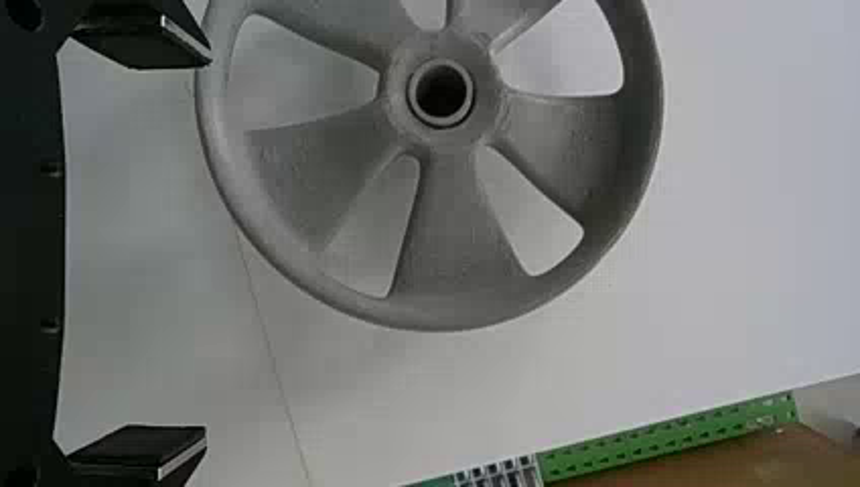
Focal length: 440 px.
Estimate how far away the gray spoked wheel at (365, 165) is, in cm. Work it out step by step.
Actual size ≈ 27.0 cm
Endpoints: (211, 165), (652, 165)
Size in the image = 652 - 211 = 441 px
Depth = focal length * actual size / size in the image = 440 * 27.0 / 441 = 26.9 cm
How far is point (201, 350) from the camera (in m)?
0.388
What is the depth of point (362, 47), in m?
0.264
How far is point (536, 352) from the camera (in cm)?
38.2
